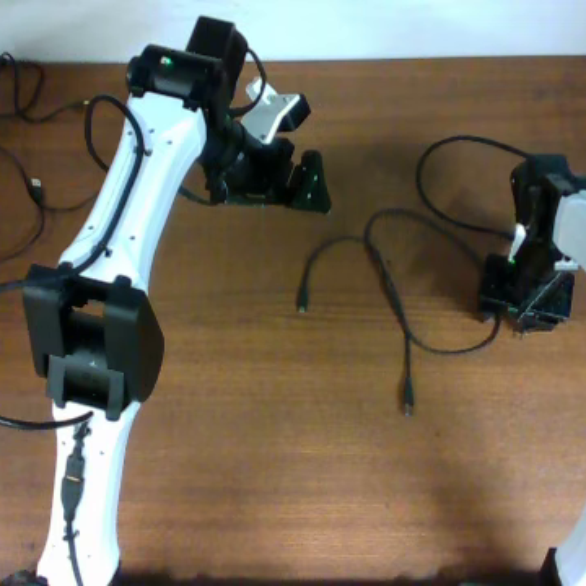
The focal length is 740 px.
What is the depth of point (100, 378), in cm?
59.8
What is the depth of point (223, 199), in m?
0.851
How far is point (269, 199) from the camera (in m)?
0.773
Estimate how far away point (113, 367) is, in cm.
58.3
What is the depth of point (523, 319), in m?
0.860
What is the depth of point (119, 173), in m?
0.600
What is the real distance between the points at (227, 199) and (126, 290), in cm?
32.5
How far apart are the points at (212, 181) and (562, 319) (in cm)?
42.4
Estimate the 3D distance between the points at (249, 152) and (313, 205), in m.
0.092
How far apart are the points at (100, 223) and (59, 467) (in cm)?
21.9
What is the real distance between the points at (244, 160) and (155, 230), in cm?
18.7
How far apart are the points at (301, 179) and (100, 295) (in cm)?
27.3
